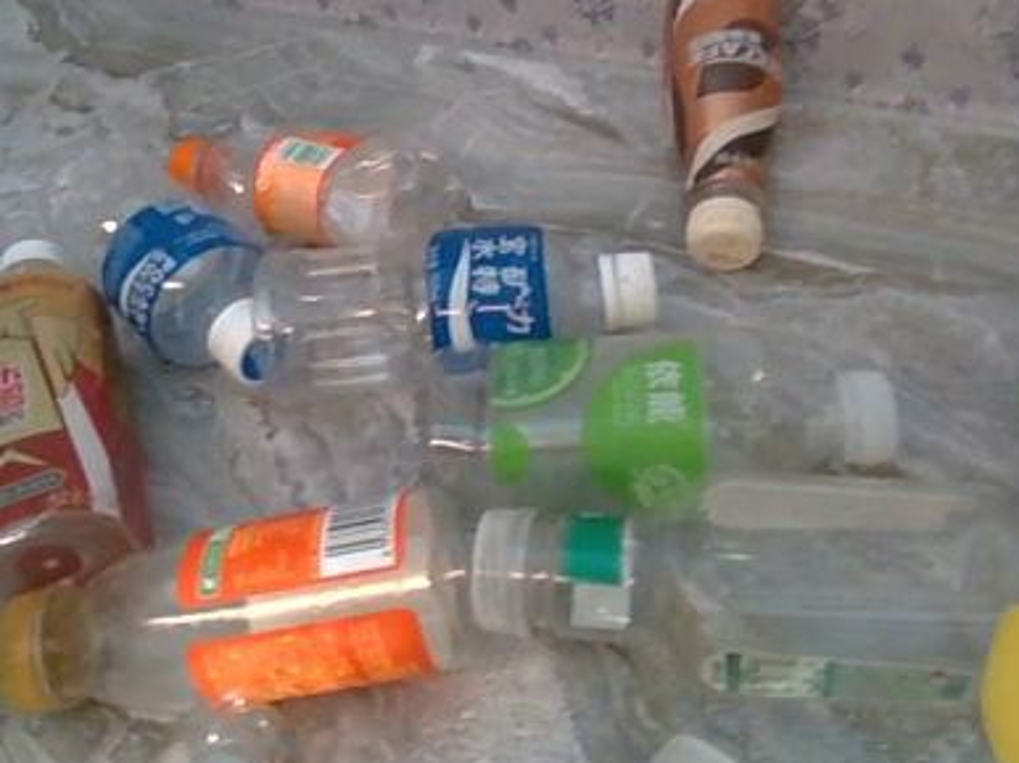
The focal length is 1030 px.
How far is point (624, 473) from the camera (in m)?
0.34
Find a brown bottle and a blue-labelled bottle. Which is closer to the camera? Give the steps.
Brown bottle: at (719, 22), depth ≈ 49.2 cm
Blue-labelled bottle: at (180, 267), depth ≈ 42.8 cm
Compare the depths: 42.8 < 49.2
Closer to the camera: blue-labelled bottle
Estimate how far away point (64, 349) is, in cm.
40.7
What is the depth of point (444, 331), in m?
0.40
